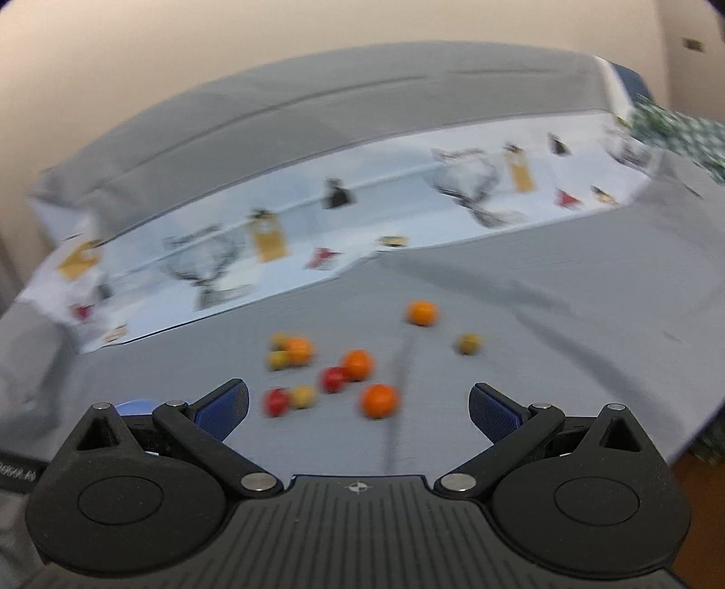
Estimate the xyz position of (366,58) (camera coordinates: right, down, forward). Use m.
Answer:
(0.014, -0.527, 0.589)

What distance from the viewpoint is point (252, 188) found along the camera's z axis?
64.3 cm

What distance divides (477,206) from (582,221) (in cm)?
25.3

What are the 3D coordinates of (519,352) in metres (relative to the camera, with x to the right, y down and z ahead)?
(0.196, 0.060, 0.384)

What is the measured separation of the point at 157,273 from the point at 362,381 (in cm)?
54.5

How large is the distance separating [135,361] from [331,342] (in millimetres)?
369

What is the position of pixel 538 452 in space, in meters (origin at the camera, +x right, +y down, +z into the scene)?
(0.043, 0.036, 0.068)

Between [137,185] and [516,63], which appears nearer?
[137,185]

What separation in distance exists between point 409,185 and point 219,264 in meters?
0.44

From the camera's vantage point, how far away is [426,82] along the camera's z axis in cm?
62.6

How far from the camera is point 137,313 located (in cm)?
63.0

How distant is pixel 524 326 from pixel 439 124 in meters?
0.49

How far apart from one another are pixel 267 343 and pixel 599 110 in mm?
1087

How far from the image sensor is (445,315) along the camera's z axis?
47.2 centimetres

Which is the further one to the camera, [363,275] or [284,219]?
[284,219]

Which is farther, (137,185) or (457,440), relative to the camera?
(137,185)

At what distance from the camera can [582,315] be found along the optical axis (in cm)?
40.4

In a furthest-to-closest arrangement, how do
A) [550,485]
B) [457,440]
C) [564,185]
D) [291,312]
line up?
[564,185]
[291,312]
[457,440]
[550,485]

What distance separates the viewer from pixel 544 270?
0.51 m

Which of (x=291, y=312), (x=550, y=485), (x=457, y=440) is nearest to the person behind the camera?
(x=550, y=485)

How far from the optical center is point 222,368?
465 millimetres

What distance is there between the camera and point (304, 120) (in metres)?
0.61

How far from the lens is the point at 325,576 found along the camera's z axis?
0.04m
